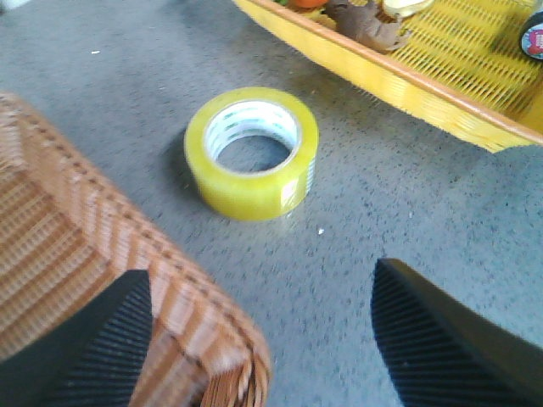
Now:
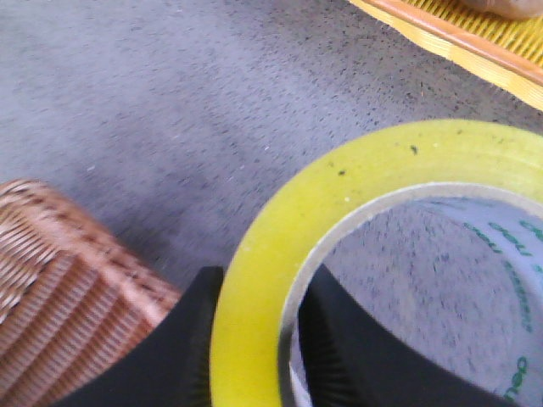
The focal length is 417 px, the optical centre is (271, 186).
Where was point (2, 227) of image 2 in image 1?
out of view
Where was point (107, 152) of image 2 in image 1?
[71, 107]
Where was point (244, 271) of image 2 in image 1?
moved
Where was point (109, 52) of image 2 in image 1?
[91, 47]
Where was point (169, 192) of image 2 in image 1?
[113, 136]
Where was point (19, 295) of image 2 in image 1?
out of view
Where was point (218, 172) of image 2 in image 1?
[155, 127]
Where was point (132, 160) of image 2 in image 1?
[90, 114]
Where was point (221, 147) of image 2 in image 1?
[161, 112]
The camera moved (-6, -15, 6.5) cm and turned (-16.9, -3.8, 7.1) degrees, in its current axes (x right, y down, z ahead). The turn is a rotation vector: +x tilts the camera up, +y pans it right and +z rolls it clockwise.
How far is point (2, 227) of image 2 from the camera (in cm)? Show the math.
Match in image 1: out of view, so can't triangulate
Depth ≈ 25.9 cm
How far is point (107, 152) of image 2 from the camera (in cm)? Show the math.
Match in image 1: (71, 107)
Lens distortion: small
With the camera's turn undone = (71, 107) rotated by (16.9, 3.8, -7.1) degrees = (70, 0)
Shift in y = 0 - 152 = -152 px
Pixels from centre = 0 - 186 = -186 px
Depth = (focal length * move down - pixels from centre * move ahead) / shift = (417 * (-15) - (-186) * 6.5) / (-152) = (-6255 - (-1209)) / (-152) = -5046 / (-152) = 33.2 cm
